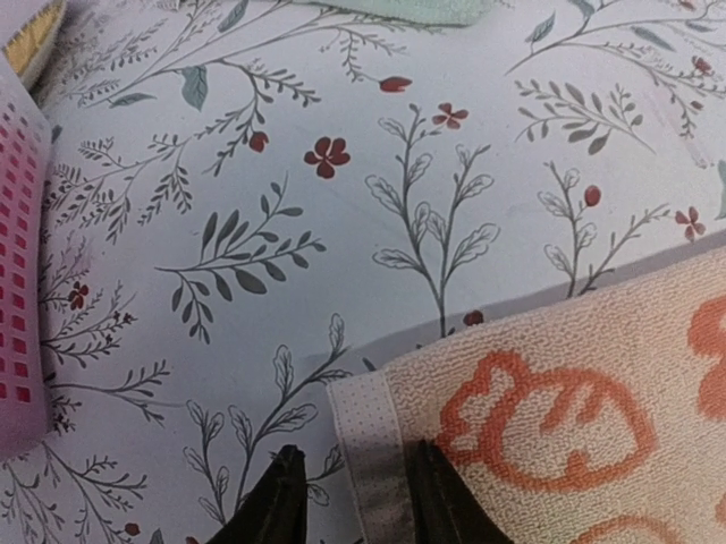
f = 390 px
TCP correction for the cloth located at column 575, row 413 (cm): 5.5 right, 1.7 up
